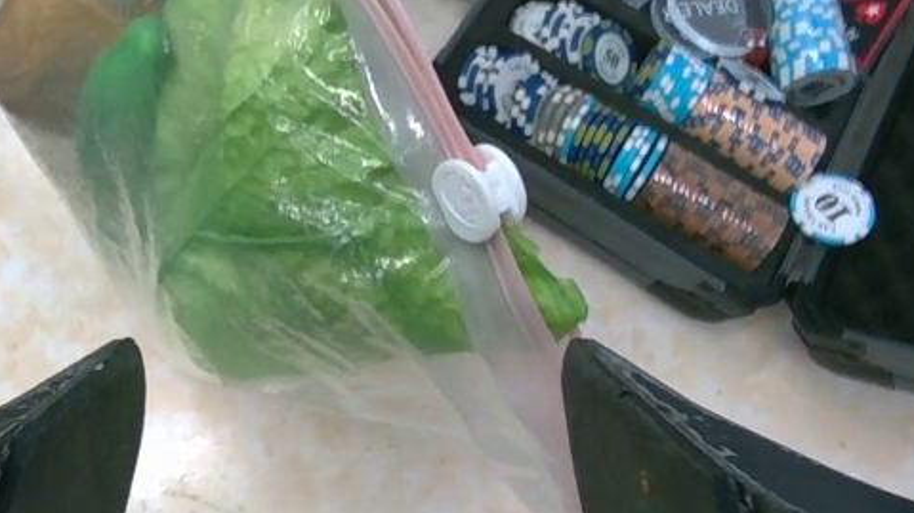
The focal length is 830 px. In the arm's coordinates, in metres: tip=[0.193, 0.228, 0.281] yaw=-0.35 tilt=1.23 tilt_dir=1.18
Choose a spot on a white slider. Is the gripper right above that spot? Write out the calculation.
White slider: at (477, 193)
Where the gripper would land: (287, 484)
Gap right in the picture: about 0.019 m
Gap up in the picture: about 0.026 m
Picture right, in the arm's axes = (cos(yaw), sin(yaw)) = (cos(-0.35), sin(-0.35)) = (0.939, -0.343)
Picture up, in the arm's axes = (-sin(yaw), cos(yaw)) = (0.343, 0.939)
Move = gap right * picture right + gap up * picture up = 0.019 * (0.939, -0.343) + 0.026 * (0.343, 0.939) = (0.027, 0.018) m
New position = tip + move = (0.193, 0.228) + (0.027, 0.018) = (0.220, 0.246) m
Distance to move = sqrt(0.027^2 + 0.018^2) = 0.032 m
Lined up (within 0.02 m)? 0.032 >= 0.02, so no
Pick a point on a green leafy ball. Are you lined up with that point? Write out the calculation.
Green leafy ball: at (273, 164)
Where the gripper would land: (287, 484)
Gap right in the picture: about -0.016 m
Gap up in the picture: about 0.041 m
Picture right, in the arm's axes = (cos(yaw), sin(yaw)) = (cos(-0.35), sin(-0.35)) = (0.939, -0.343)
Picture up, in the arm's axes = (-sin(yaw), cos(yaw)) = (0.343, 0.939)
Move = gap right * picture right + gap up * picture up = -0.016 * (0.939, -0.343) + 0.041 * (0.343, 0.939) = (-0.001, 0.044) m
New position = tip + move = (0.193, 0.228) + (-0.001, 0.044) = (0.192, 0.272) m
Distance to move = sqrt((-0.001)^2 + 0.044^2) = 0.044 m
Lined up (within 0.02 m)? 0.044 >= 0.02, so no
